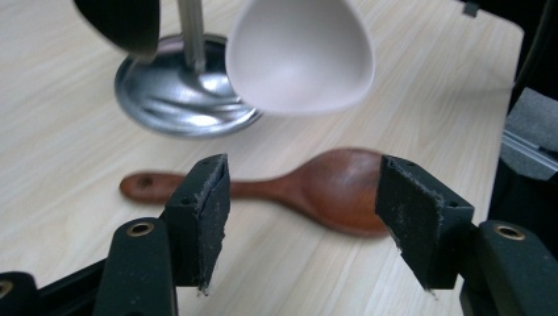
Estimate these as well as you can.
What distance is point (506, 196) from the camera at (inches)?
Approximately 13.9 inches.

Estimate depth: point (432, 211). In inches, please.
Depth: 2.9 inches.

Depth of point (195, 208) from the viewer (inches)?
Close to 2.7 inches.

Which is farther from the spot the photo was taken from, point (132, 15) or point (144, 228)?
Point (132, 15) is more distant.

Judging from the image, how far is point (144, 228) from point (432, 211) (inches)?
Straight line: 2.8 inches.

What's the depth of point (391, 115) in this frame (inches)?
Estimated at 11.4 inches.

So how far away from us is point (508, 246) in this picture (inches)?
The depth is 2.4 inches.

